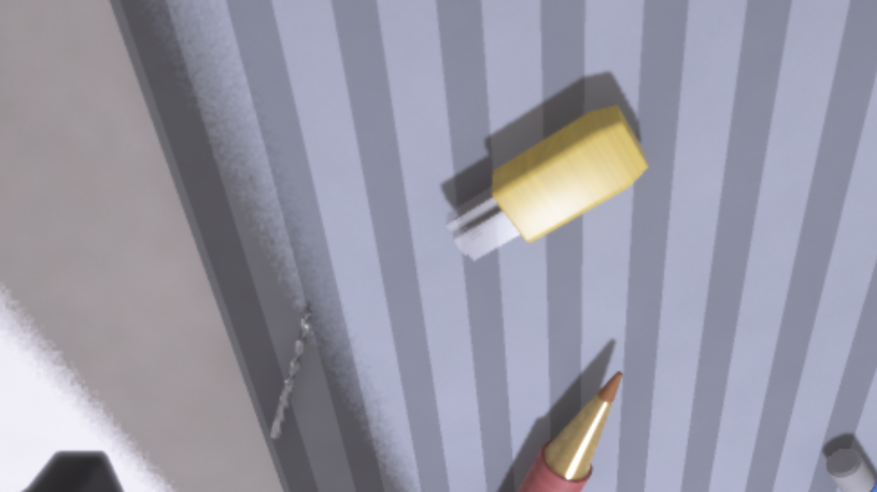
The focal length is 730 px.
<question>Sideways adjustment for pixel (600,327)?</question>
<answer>Right by 1.7 centimeters.</answer>
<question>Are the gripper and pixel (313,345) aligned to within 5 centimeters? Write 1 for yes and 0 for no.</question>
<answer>0</answer>
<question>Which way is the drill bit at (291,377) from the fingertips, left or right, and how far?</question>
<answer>Left by 7.2 centimeters.</answer>
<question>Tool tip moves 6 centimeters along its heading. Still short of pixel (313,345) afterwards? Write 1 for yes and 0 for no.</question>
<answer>1</answer>
